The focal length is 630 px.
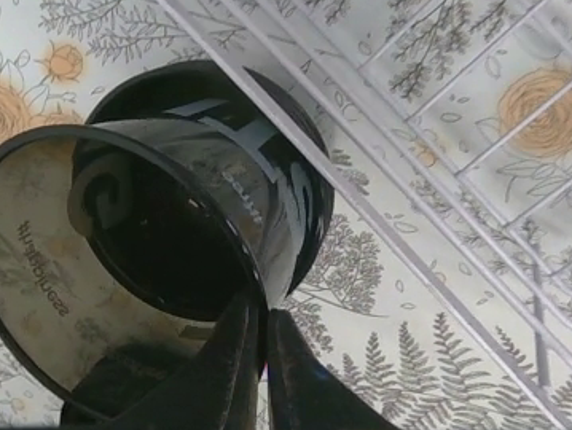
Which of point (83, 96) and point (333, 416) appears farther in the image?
point (83, 96)

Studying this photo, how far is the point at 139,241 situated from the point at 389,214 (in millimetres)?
139

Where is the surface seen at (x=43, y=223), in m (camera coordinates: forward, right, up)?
(0.189, -0.074, -0.003)

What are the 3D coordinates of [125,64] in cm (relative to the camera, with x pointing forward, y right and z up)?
(31.5, -8.1, 7.5)

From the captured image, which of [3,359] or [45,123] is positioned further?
[3,359]

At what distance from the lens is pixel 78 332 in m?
0.189

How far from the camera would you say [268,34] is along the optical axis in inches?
11.58

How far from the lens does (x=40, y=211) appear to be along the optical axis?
18.6cm

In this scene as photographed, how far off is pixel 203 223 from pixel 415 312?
0.486 ft

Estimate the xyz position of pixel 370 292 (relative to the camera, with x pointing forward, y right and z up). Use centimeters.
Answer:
(32.7, 4.4, -4.1)

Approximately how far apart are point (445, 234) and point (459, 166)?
0.115 feet

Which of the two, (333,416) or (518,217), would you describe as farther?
(518,217)

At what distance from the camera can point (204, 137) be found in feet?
0.552

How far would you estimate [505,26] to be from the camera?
272 mm

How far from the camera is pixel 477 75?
0.921ft

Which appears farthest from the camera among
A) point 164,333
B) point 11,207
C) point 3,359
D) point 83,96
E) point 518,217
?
point 3,359

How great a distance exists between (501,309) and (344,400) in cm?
24.7

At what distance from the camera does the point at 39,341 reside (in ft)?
0.579

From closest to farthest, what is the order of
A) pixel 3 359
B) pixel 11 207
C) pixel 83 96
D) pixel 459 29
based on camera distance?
pixel 11 207 < pixel 459 29 < pixel 83 96 < pixel 3 359

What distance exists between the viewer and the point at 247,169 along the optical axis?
0.170m

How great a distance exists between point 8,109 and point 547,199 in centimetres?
28.0

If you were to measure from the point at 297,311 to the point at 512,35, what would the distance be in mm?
171

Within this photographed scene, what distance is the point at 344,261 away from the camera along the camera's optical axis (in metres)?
0.324
